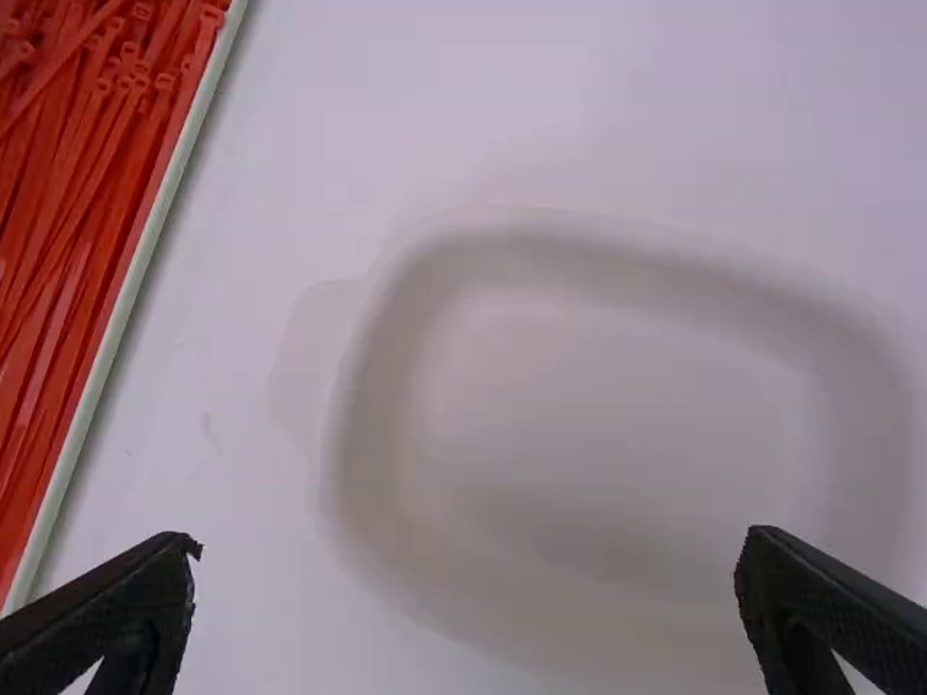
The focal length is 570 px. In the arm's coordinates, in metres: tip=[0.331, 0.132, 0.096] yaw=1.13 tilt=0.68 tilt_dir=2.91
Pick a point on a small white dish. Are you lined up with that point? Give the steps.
Small white dish: at (610, 422)
Spot straight below the gripper: (526, 511)
Gap right in the picture ≈ 0.034 m
Gap up in the picture ≈ 0.034 m
Picture right, in the arm's axes = (cos(yaw), sin(yaw)) = (cos(1.13), sin(1.13)) = (0.427, 0.904)
Picture up, in the arm's axes = (-sin(yaw), cos(yaw)) = (-0.904, 0.427)
Move = gap right × picture right + gap up × picture up = 0.034 × (0.427, 0.904) + 0.034 × (-0.904, 0.427) = (-0.016, 0.045) m
Goal = tip + move = (0.331, 0.132) + (-0.016, 0.045) = (0.315, 0.177) m
Distance to move = √((-0.016)² + 0.045²) = 0.048 m
Lined up (within 0.02 m)? 0.048 ≥ 0.02, so no
